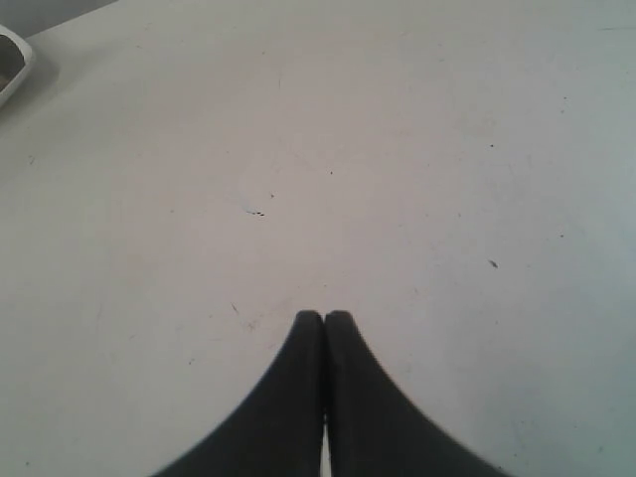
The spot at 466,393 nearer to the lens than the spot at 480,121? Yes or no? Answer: yes
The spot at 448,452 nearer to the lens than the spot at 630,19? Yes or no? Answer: yes
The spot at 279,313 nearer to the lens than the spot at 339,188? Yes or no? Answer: yes
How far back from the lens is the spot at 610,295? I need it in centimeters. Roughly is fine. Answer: 21 cm
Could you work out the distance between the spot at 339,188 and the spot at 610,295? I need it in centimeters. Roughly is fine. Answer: 15 cm
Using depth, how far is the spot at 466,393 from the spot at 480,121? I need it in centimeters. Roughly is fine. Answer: 17 cm
